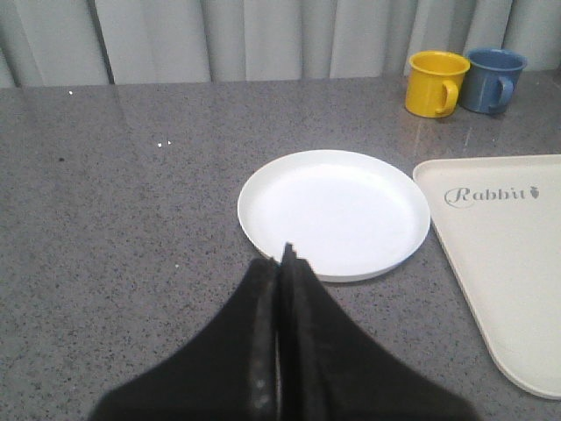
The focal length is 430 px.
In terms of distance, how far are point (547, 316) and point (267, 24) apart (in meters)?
0.504

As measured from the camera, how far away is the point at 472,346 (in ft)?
1.049

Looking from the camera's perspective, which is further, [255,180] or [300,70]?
[300,70]

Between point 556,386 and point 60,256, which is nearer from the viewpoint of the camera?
point 556,386

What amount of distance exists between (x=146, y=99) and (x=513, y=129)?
1.669ft

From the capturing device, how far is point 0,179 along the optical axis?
0.492 metres

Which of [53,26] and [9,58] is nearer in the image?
[53,26]

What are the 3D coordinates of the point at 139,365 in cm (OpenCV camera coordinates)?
(-10.2, 12.6, 31.4)

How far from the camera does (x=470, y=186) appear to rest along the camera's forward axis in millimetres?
462

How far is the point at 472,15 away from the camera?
2.146 feet

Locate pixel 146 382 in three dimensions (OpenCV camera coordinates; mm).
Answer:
(-19, 27, 62)

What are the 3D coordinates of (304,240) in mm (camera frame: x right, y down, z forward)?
(22, 47, 408)

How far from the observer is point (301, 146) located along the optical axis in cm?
53.8

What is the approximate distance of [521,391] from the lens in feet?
0.961

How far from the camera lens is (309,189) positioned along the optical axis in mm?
460

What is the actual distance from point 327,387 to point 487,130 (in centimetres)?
56.7

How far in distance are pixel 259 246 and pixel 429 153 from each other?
25.6 centimetres

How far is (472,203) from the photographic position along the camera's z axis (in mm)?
442

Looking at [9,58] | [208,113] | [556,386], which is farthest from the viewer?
[9,58]

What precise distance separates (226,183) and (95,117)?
251mm

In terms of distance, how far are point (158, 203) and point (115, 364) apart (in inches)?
7.12

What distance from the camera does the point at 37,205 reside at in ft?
1.491

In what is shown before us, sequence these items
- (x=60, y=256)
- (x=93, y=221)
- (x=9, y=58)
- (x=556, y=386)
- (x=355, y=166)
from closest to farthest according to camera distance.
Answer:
(x=556, y=386), (x=60, y=256), (x=93, y=221), (x=355, y=166), (x=9, y=58)
